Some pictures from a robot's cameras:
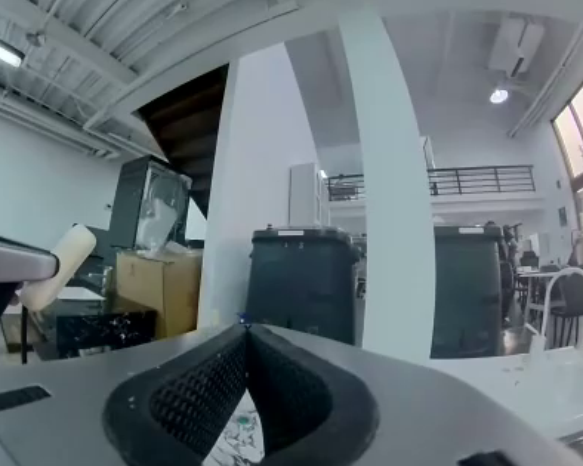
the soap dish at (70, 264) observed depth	154 mm.
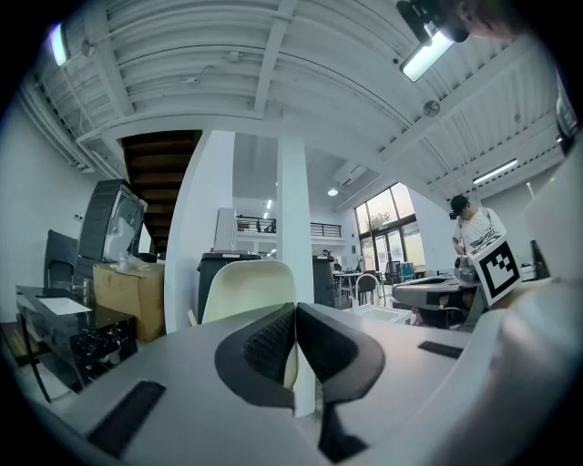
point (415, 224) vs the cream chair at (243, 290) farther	Point (415, 224).
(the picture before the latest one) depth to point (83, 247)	165 mm.
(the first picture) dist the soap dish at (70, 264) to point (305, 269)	1003 mm.
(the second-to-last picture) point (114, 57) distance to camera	1344 mm.
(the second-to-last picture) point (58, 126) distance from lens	1782 mm.
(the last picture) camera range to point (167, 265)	799 mm.
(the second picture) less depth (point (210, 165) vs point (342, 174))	Point (210, 165).
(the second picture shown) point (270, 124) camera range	1238 mm.
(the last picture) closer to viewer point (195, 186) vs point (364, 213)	Point (195, 186).
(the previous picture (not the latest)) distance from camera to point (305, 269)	1105 mm.
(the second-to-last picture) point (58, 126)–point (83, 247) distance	3561 mm.
